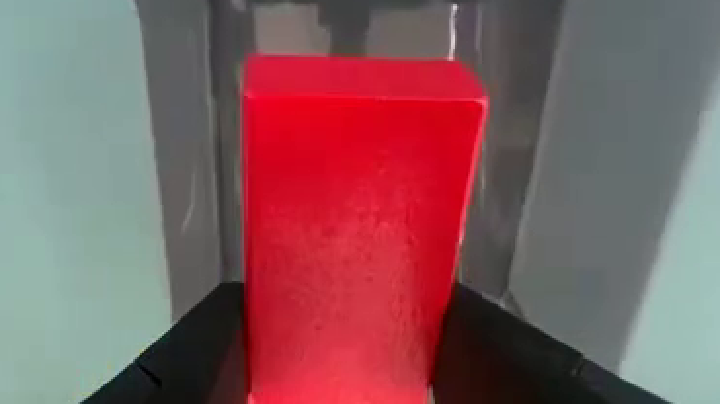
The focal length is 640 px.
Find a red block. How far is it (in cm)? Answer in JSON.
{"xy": [361, 125], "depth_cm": 8.1}
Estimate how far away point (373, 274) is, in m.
0.091
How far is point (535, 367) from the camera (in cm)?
7.4
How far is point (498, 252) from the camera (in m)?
0.256
